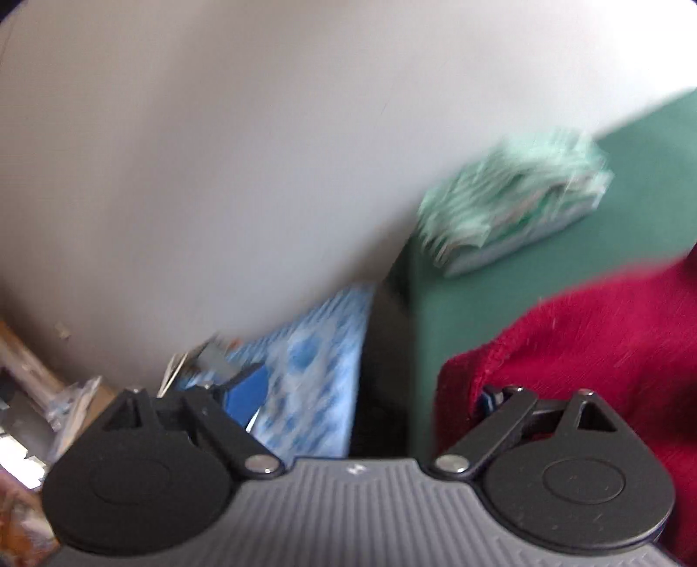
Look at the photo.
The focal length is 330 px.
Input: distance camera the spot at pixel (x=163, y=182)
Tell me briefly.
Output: Roughly 551 millimeters from the viewpoint.
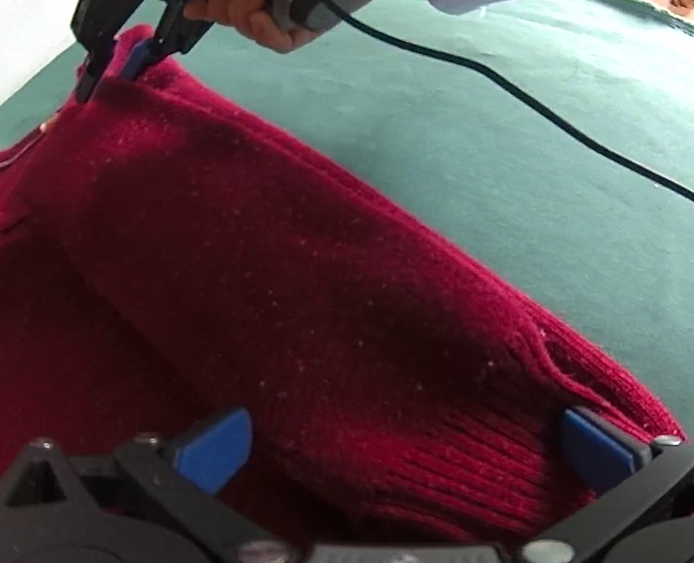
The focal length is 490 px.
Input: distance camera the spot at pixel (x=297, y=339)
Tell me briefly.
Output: Roughly 167 millimeters from the viewpoint.
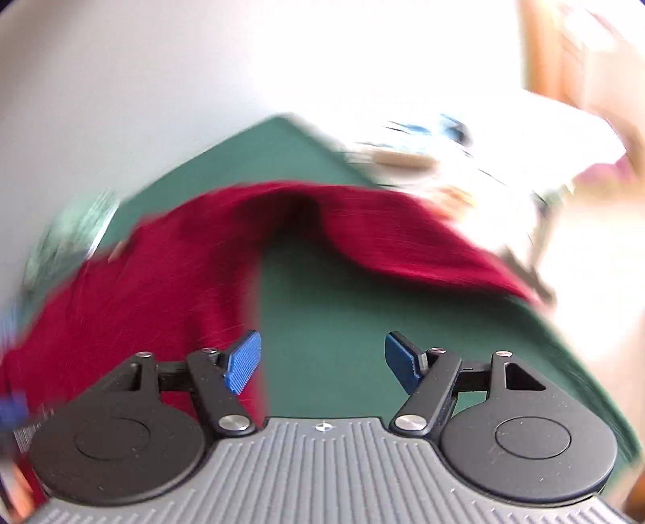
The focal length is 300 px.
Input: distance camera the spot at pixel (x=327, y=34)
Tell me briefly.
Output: Roughly 527 millimeters from the viewpoint.
